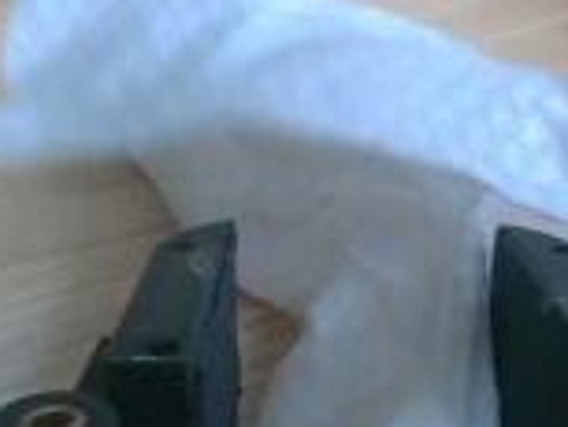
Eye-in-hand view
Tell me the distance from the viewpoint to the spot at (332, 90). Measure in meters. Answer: Close to 0.097m.
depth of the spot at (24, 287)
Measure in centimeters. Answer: The camera is 12.7cm from the spot at (24, 287).
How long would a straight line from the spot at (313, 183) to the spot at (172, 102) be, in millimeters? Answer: It comes to 28mm.
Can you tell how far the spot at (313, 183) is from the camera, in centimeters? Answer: Close to 10.2cm.
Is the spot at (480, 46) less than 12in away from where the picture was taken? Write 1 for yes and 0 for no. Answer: 1
